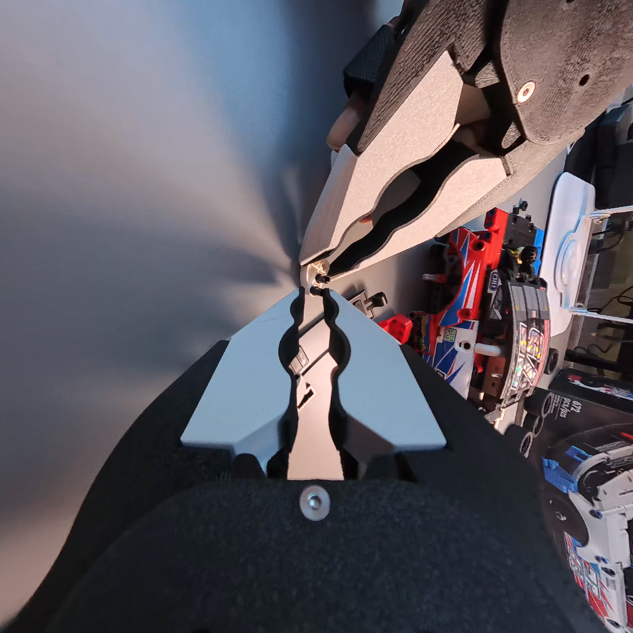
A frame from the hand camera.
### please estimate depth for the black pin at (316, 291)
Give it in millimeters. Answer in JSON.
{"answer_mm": 151}

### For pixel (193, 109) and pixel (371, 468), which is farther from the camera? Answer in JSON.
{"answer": "pixel (193, 109)"}

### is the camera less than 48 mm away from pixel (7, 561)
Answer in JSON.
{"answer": false}

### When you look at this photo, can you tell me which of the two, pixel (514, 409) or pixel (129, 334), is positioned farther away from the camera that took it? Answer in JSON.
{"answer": "pixel (514, 409)"}

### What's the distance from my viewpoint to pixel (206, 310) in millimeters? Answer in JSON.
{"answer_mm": 137}

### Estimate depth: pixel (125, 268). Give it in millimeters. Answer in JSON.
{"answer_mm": 116}

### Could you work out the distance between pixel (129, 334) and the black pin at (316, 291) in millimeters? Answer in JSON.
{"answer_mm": 94}

